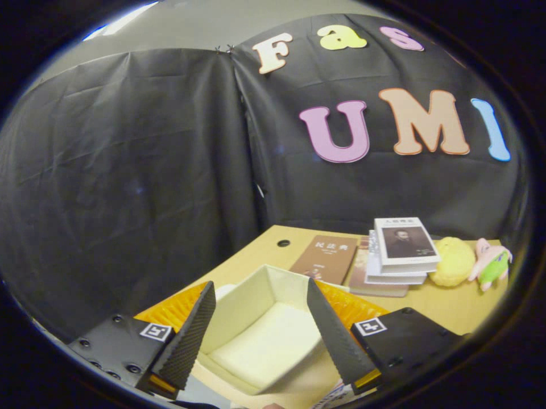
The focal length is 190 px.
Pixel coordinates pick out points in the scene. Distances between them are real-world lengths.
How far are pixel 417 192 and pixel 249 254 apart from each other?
77.9cm

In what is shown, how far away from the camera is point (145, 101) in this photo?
54.4 cm

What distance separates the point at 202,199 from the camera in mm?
818

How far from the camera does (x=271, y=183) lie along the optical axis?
1.03 meters

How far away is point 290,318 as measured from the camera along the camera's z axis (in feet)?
1.15

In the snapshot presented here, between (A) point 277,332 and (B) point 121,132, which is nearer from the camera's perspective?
(A) point 277,332

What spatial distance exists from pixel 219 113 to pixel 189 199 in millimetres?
548

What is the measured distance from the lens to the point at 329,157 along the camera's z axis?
2.708ft

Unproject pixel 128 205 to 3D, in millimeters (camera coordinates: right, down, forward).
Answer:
(-553, -3, 564)

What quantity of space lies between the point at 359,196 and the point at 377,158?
0.721ft

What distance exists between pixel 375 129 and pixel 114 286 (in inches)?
51.12

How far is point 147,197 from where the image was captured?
0.62 metres

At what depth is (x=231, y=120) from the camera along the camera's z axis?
34.95 inches

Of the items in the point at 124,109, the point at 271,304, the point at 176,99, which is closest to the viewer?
the point at 271,304

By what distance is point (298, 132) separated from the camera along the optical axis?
86.9cm

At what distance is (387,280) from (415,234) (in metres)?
0.19

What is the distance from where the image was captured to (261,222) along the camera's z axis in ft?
3.65

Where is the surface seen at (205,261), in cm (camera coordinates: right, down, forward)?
(-32.8, 31.4, 82.5)

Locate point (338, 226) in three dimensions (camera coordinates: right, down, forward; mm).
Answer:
(337, 129, 907)

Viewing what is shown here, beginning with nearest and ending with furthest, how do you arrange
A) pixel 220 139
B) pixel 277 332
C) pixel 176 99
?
pixel 277 332 < pixel 176 99 < pixel 220 139

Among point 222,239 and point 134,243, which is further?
point 222,239

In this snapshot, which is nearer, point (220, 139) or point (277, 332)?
point (277, 332)

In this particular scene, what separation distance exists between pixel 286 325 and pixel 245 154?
911mm
